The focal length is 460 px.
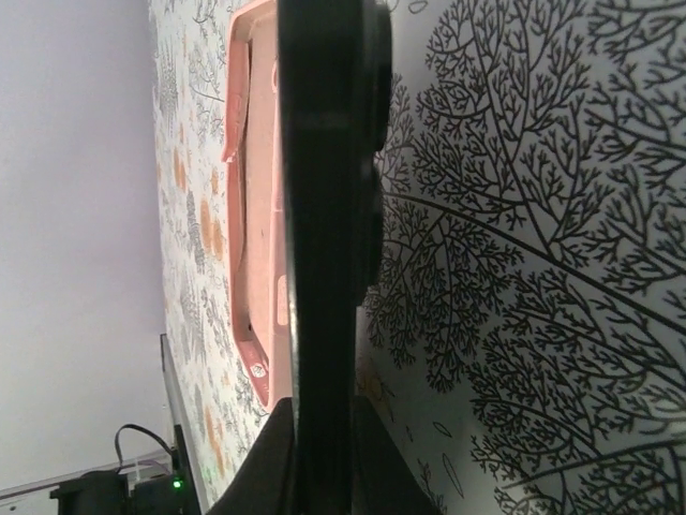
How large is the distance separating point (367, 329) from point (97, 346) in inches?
30.56

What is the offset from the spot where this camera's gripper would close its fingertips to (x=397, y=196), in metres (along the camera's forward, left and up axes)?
(0.016, -0.015, 0.049)

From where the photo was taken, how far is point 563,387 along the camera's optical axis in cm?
7.4

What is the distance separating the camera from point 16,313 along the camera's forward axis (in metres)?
0.68

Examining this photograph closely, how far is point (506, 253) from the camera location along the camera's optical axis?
0.271 feet

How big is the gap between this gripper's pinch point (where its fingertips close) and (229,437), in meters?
0.26

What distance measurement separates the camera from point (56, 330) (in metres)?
0.72

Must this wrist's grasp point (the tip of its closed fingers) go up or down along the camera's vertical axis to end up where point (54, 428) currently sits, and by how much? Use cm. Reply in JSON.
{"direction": "down", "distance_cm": 27.1}

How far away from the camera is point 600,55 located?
64 mm

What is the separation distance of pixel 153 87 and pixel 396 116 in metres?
0.56

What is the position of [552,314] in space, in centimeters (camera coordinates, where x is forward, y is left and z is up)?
(7.5, -3.3, -0.9)

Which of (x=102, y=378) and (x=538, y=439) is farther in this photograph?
(x=102, y=378)

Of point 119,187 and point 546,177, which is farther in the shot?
point 119,187

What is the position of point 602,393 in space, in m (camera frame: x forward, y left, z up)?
(0.068, -0.038, -0.020)

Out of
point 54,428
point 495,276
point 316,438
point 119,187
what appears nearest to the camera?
point 316,438

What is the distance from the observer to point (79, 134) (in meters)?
0.63

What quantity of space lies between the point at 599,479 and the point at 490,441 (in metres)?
0.02

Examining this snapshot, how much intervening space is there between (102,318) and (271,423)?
30.69 inches

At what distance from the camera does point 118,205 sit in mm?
687

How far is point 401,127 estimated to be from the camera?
0.351 ft

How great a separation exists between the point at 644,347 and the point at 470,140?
0.04 meters

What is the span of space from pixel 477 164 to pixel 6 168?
716mm

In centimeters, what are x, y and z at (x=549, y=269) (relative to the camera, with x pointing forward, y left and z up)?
(7.5, -3.3, -0.2)

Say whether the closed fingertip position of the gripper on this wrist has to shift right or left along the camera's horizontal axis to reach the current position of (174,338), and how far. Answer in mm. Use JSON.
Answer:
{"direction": "left", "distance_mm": 233}

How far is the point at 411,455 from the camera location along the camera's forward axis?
11.6 cm

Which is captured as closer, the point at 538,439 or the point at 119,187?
the point at 538,439

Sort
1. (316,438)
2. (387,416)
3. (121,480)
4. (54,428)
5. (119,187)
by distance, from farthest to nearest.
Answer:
(54,428) > (119,187) > (121,480) > (387,416) > (316,438)
